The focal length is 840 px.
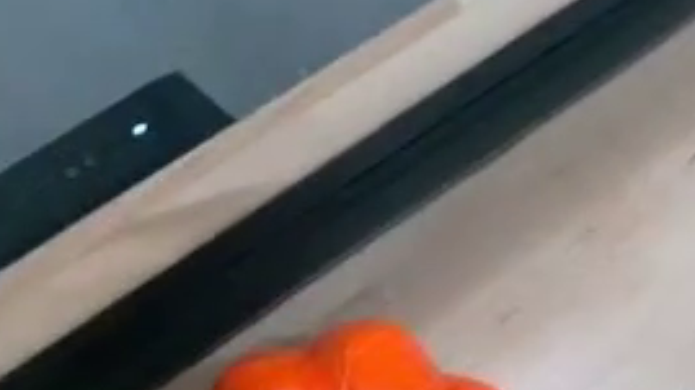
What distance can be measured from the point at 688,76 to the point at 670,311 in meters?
0.065

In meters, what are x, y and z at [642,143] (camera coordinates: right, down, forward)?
(0.078, -0.013, 0.225)

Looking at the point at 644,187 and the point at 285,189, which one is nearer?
the point at 285,189

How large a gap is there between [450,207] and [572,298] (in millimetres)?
38

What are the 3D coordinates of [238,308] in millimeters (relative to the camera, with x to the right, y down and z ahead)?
(-26, 27, 197)

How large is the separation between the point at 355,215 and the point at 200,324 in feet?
0.145

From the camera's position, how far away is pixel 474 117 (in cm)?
20.6

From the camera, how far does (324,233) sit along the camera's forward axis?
19.8 cm

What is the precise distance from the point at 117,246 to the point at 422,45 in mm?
89

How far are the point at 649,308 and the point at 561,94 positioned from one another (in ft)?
0.194

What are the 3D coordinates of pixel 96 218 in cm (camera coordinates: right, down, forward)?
(-5.9, 0.6, 19.9)

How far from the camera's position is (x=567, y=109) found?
226mm

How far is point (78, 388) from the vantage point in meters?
0.181

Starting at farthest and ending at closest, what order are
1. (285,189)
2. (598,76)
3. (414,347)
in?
(598,76), (285,189), (414,347)

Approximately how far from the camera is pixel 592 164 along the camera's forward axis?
22.2 cm

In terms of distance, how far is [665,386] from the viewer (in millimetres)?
207

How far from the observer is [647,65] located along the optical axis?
0.760 ft

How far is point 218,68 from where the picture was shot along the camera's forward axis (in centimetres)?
105.1

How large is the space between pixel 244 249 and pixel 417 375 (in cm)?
5.9

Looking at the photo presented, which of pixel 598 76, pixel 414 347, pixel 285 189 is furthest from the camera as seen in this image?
pixel 598 76

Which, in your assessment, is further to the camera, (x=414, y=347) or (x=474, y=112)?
(x=474, y=112)

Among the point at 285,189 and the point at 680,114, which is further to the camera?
the point at 680,114

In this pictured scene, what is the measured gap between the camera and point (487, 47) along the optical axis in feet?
0.700
